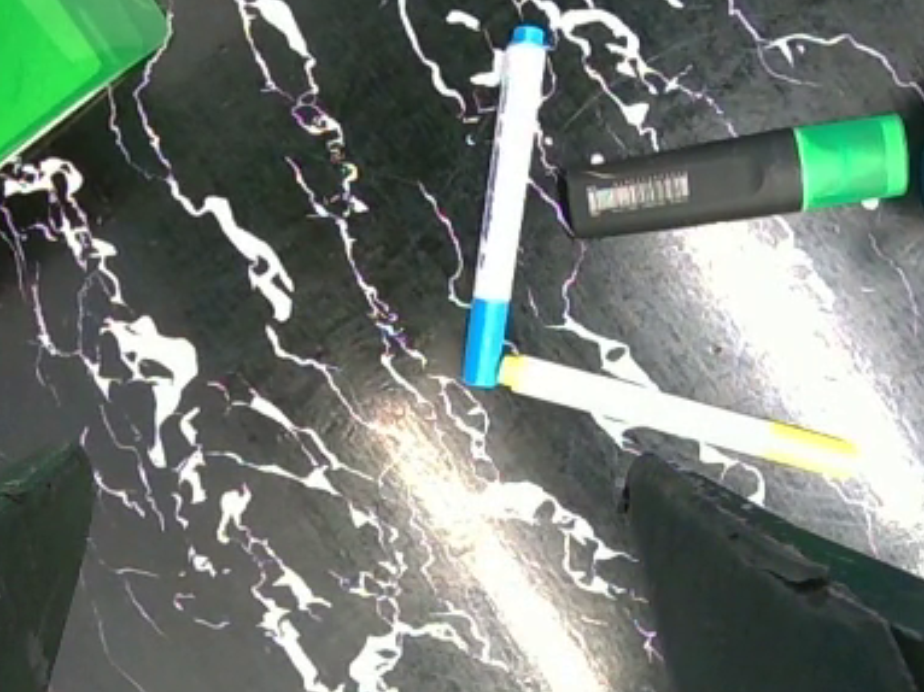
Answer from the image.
(1) What gripper opening do I need for the green cap (inches)?
Solution: 1.3
(2) Depth estimate for the blue-capped marker at (x=522, y=78), please. Use inches.
Solution: 12.5
